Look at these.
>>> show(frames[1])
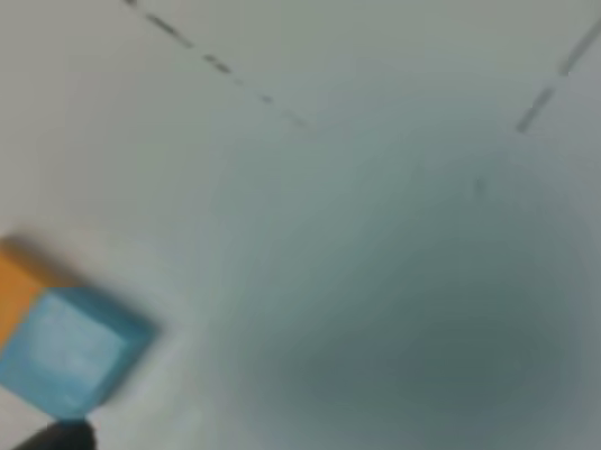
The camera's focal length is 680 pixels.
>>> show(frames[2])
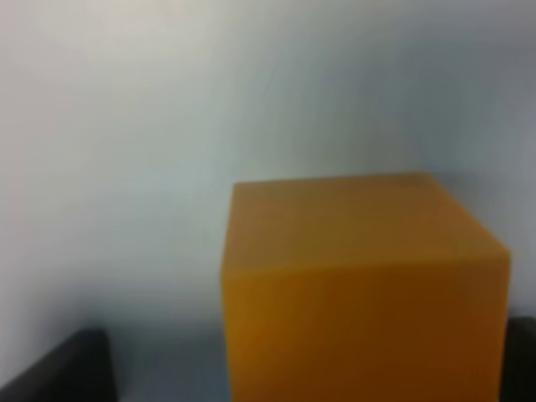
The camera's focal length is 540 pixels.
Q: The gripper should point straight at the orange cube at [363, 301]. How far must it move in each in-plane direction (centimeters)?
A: 1 centimeter right; 3 centimeters up.
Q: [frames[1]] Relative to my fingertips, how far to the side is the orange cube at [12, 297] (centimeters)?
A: 13 centimeters left.
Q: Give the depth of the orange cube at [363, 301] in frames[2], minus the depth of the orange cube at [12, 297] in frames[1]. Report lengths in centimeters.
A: -19 centimeters.
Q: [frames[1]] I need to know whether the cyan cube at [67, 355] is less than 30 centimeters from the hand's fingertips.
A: Yes.
